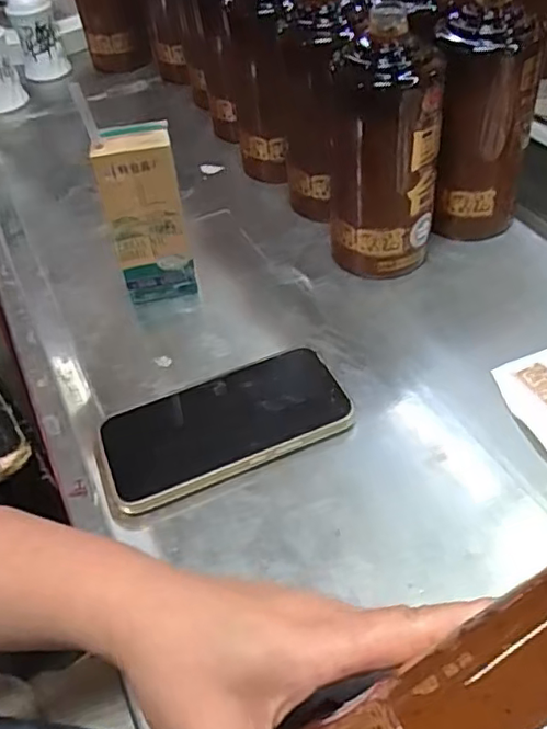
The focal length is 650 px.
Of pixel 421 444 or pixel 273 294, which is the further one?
pixel 273 294

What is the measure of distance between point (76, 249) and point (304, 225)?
0.21 meters

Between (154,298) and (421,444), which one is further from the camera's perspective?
(154,298)

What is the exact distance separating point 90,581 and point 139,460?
125 mm

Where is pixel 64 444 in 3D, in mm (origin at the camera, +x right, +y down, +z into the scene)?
(-135, 52, 425)

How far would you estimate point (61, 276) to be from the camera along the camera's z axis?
1.832 ft

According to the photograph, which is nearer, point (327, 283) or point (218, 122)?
point (327, 283)

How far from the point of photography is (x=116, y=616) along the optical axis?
0.27 meters

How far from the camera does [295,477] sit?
398 mm

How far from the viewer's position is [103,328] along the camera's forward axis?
51.1cm

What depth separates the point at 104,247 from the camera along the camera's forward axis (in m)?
0.57

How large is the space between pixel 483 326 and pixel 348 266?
0.391 ft

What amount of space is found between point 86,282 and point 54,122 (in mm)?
310

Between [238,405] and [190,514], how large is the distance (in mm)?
76

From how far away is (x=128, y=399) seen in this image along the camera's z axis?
0.45 metres

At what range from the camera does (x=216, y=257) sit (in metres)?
0.56

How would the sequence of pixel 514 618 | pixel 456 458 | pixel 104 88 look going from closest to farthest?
pixel 514 618 < pixel 456 458 < pixel 104 88

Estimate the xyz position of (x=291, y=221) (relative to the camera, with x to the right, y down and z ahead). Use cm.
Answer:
(1.6, -12.9, 58.4)

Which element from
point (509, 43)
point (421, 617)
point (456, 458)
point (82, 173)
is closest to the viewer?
point (421, 617)

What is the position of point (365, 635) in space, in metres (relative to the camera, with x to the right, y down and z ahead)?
(0.034, 0.101, 0.249)

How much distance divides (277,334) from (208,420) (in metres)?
0.10

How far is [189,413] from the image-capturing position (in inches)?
16.81

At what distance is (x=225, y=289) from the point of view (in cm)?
52.7
